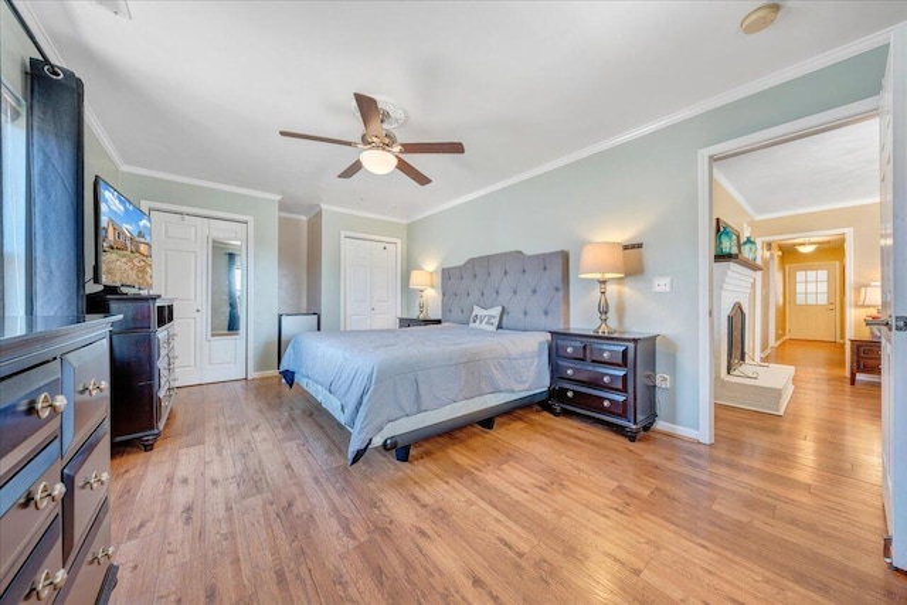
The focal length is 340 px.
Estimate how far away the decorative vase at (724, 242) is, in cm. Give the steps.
Opposite edges: (725, 225), (725, 255)
Actual size ~ 30.5 cm
Size in pixels = 255 - 225 = 30 px
Depth = focal length * actual size / size in pixels = 340 * 30.5 / 30 = 345.7 cm
